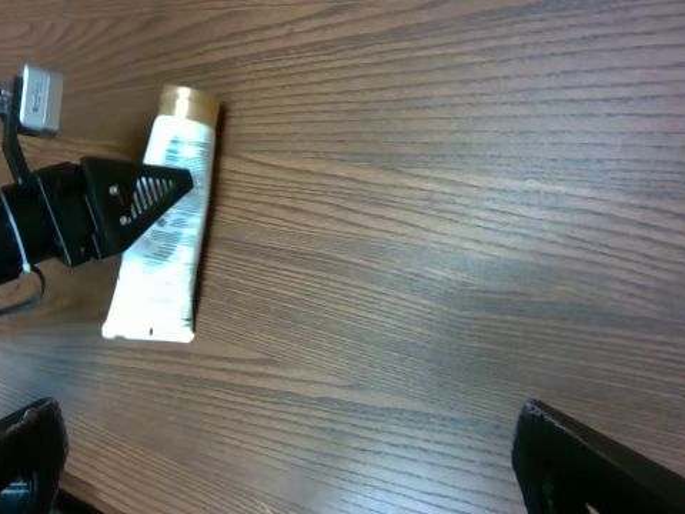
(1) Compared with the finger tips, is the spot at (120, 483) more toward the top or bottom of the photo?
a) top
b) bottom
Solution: b
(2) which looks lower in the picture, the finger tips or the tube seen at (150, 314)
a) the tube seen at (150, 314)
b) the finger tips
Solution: b
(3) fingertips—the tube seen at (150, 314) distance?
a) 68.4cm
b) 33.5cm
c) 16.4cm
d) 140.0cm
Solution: b
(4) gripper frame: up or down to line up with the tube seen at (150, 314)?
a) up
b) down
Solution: b
